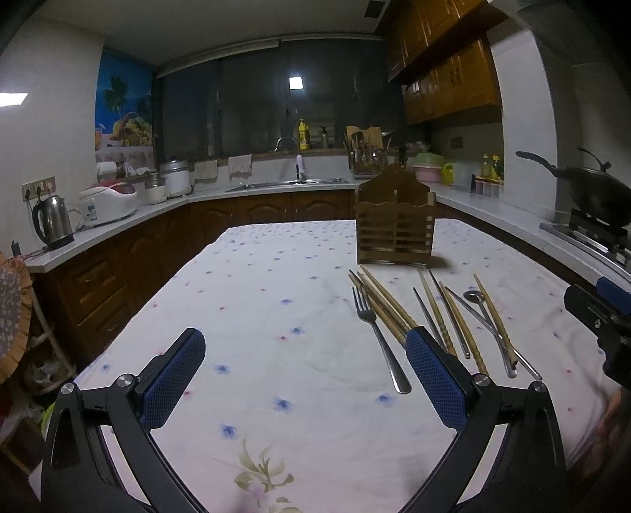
Between the tablecloth at pixel 252,299 and pixel 349,224, the object deeper in the scene is pixel 349,224.
The image puts pixel 420,141 at a depth of 183 centimeters.
A string stretched from pixel 307,243 to the tablecloth at pixel 252,299 would measure 26 centimeters.
